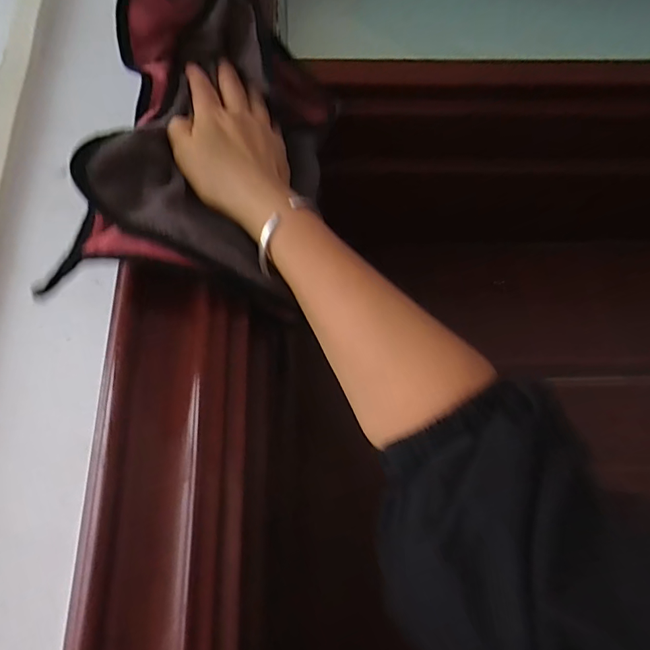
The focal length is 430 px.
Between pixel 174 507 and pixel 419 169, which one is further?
pixel 419 169

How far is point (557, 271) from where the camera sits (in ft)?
1.956

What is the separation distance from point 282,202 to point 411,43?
0.415 metres

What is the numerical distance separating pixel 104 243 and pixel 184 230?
48 mm

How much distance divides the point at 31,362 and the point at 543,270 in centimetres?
61.0

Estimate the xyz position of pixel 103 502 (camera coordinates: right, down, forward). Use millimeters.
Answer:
(-125, 101, 233)

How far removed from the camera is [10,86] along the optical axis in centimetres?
36.9

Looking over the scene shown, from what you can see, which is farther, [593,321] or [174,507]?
[593,321]

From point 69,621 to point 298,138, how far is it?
0.377 metres

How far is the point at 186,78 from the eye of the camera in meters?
0.368

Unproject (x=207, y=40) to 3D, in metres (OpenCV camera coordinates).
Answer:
(-0.090, -0.214, 0.359)

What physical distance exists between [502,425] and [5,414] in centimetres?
29.2

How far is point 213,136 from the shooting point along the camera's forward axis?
32.1cm

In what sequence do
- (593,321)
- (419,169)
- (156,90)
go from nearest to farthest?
(156,90)
(593,321)
(419,169)

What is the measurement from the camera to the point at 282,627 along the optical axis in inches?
19.05

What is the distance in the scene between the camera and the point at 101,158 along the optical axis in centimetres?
28.5

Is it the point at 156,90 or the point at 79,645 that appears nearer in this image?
the point at 79,645

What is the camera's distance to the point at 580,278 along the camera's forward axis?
561mm

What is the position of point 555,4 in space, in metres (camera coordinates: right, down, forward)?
(0.287, -0.390, 0.585)

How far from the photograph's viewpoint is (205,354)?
28.8cm

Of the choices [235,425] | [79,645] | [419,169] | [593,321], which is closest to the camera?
[79,645]

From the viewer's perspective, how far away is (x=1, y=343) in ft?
0.933

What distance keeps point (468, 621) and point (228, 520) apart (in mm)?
148
